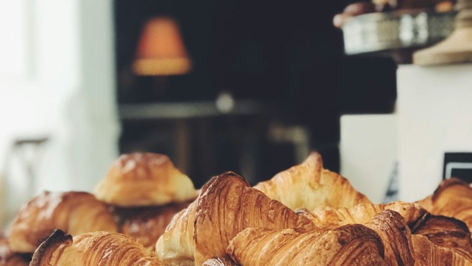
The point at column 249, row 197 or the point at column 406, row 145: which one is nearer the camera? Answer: the point at column 249, row 197
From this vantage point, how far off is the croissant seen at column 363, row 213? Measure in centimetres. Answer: about 76.4 cm
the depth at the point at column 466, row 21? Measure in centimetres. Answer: about 95.7 cm
